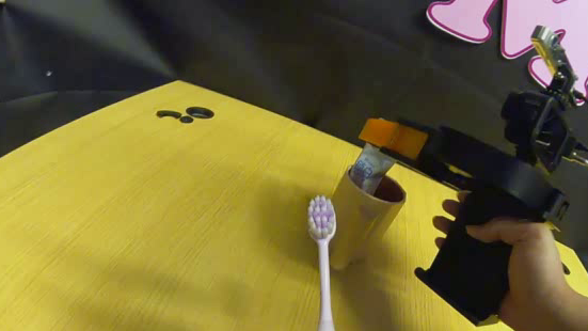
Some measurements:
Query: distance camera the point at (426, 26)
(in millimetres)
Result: 507 mm
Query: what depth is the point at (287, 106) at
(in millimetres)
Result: 677 mm
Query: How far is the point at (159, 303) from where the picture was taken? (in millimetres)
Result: 241 mm
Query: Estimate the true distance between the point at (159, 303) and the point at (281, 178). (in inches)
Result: 11.2 in
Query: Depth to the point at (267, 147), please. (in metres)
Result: 0.567 m
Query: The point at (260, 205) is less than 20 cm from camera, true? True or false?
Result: False
